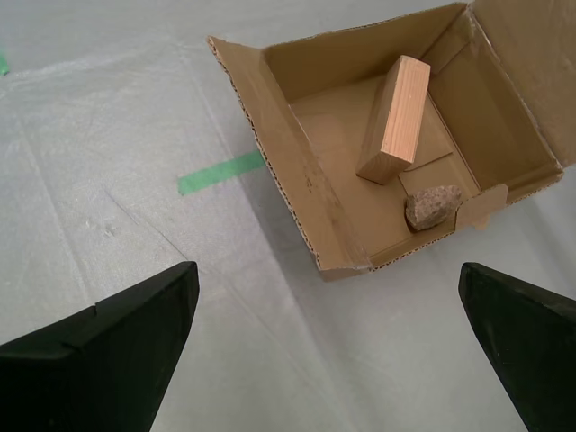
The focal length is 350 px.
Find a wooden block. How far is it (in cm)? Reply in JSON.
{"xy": [392, 130], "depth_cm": 35.0}
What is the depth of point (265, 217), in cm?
37.0
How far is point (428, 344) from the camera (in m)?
0.375
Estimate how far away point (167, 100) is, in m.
0.379
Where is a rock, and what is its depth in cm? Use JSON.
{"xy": [433, 206], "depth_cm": 38.5}
